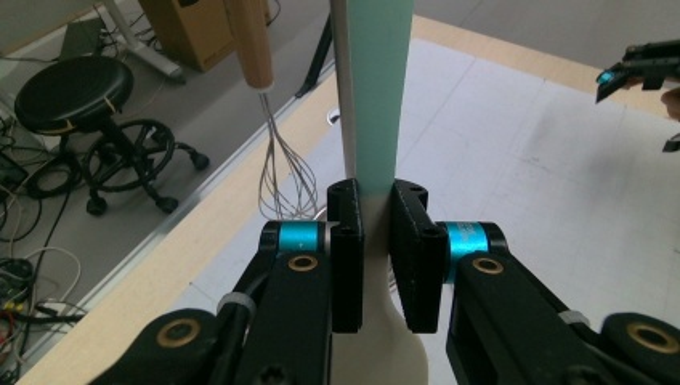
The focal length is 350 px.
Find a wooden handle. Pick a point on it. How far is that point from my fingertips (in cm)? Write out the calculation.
Where the fingertips would meet: pixel (370, 215), depth ≈ 11.4 cm
Wooden handle: pixel (254, 44), depth ≈ 17.6 cm
Forward = object depth - fingertip depth = 17.6 - 11.4 = 6.2 cm
Right of the fingertips ≈ -5.3 cm
Down from the fingertips ≈ -8.3 cm
Total distance = √(forward² + right² + down²) = √(6.2² + (-5.3)² + (-8.3)²) = 11.6 cm
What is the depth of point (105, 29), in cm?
183.0
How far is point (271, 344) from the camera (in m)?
0.050
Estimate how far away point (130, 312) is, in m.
0.424
